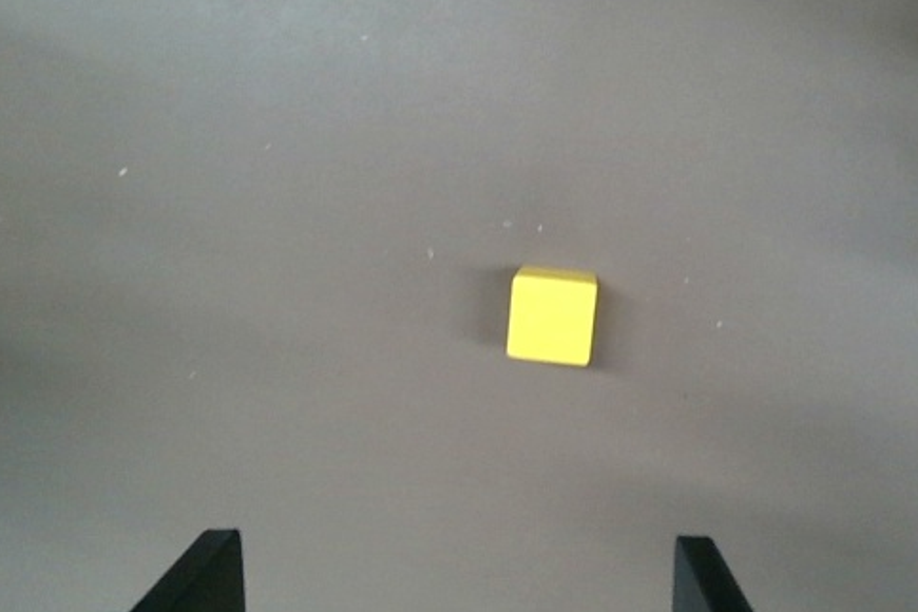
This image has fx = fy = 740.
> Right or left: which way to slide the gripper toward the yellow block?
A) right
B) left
A)
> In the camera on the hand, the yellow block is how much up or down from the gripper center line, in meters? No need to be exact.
Up: 0.02 m
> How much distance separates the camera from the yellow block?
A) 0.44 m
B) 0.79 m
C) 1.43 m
A)
